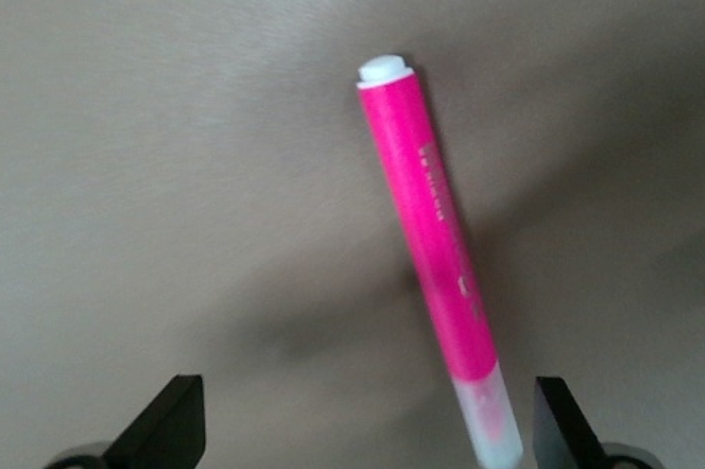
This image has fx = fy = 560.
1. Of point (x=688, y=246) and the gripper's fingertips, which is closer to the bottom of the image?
The gripper's fingertips are closer to the bottom edge than point (x=688, y=246).
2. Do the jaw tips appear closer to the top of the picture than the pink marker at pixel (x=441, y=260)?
No.
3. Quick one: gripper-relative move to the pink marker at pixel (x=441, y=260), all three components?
It's 2.0 cm right, 4.1 cm up and 0.9 cm back.
